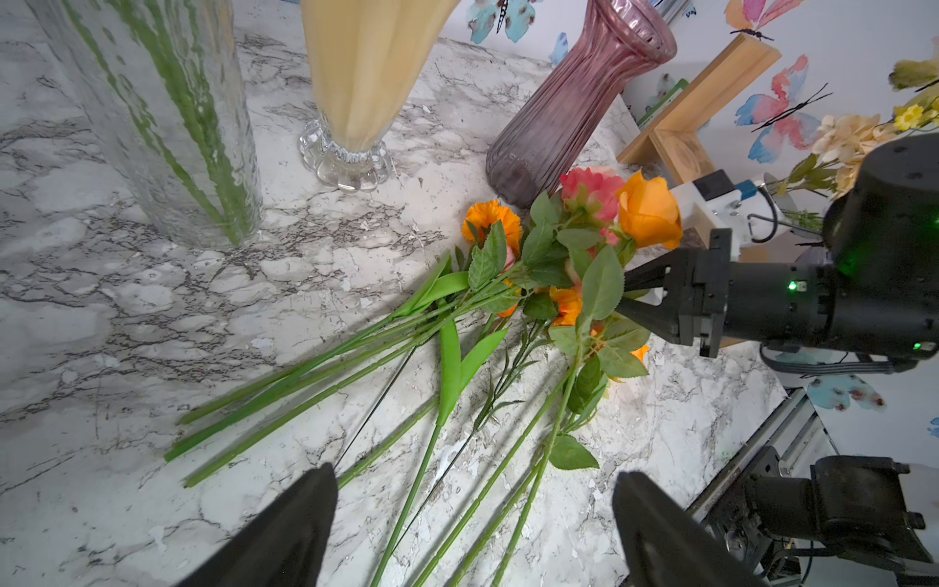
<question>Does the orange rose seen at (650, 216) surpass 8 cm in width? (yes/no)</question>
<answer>No</answer>
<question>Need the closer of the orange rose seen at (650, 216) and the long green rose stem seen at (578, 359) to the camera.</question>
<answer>orange rose</answer>
